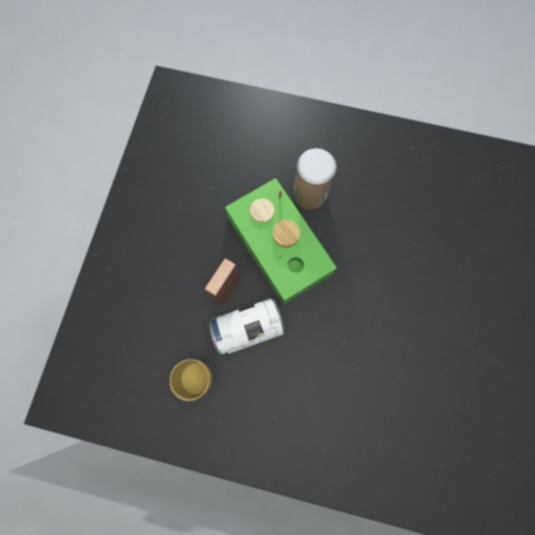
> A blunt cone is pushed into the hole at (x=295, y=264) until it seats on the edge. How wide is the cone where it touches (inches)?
1.2
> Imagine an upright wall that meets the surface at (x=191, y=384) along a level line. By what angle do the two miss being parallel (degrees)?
90
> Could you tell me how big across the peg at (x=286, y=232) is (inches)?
1.9
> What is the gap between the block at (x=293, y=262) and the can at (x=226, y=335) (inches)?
0.5
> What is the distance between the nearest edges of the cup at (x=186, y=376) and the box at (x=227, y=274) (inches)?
4.2
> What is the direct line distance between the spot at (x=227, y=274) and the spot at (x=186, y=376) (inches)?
8.2
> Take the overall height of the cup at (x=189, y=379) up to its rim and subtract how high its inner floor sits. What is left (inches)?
2.5
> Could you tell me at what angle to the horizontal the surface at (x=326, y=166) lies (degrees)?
0
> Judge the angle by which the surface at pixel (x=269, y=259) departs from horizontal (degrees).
0
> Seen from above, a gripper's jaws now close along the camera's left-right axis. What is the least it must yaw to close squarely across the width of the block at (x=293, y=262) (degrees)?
31
